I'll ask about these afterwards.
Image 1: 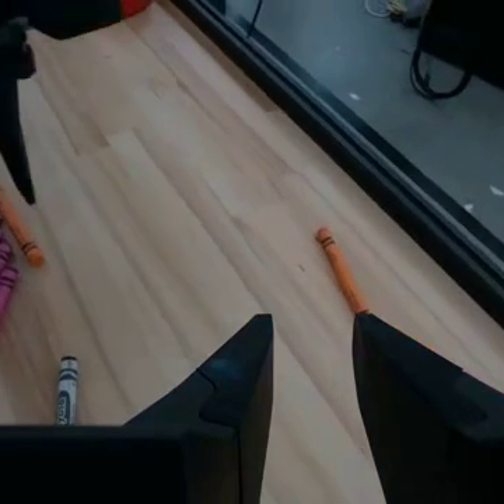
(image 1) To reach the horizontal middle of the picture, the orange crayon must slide right.
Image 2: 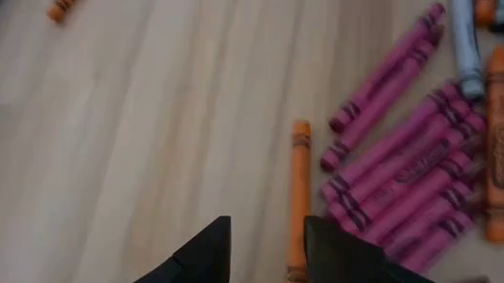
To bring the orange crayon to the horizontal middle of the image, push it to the left.
